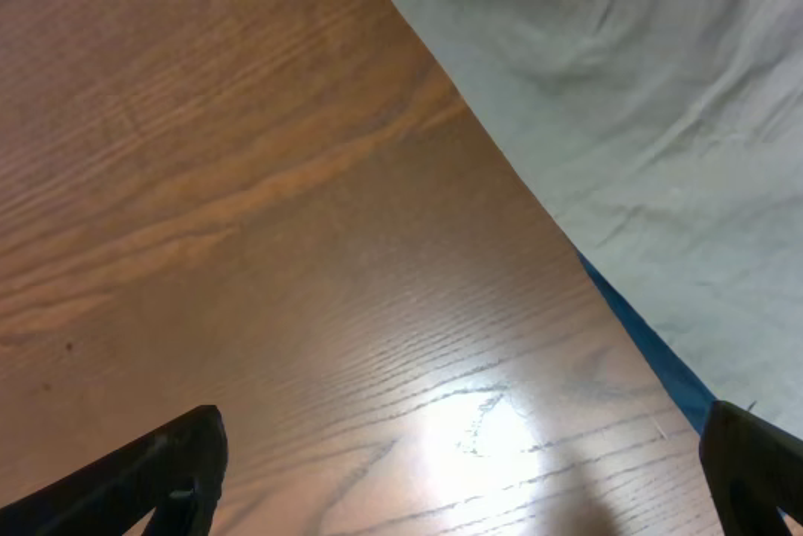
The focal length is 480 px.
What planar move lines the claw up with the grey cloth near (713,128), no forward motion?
Right by 6.0 in / up by 1.0 in.
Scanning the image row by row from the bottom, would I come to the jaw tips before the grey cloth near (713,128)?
Yes.
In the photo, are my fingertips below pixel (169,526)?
No.
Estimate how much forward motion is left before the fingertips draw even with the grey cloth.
9.0 in.
